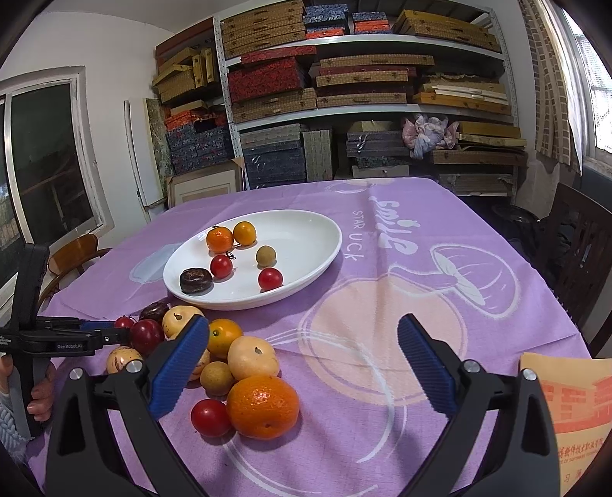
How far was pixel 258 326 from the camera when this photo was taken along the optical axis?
0.749 ft

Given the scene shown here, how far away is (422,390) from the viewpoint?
140 millimetres

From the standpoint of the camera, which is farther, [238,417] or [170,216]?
[170,216]

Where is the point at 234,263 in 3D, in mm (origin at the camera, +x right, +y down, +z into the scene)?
(-106, 21, 339)

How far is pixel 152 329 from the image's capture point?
19.5cm

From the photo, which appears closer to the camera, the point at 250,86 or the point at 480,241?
the point at 480,241

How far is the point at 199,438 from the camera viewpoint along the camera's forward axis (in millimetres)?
121

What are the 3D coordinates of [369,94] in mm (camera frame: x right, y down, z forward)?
(364, -878, 1112)

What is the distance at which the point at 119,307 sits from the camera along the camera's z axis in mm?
280

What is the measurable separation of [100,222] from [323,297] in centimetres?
159.4

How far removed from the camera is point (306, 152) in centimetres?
138.3

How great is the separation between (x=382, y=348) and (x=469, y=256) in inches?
8.08

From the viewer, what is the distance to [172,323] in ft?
0.640

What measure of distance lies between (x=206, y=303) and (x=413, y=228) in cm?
33.9

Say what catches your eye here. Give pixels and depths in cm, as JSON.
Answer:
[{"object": "large orange", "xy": [263, 407], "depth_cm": 11.5}]

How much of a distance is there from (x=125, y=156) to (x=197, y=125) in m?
0.584

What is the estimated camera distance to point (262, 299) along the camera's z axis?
0.218 m

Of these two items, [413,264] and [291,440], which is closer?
[291,440]
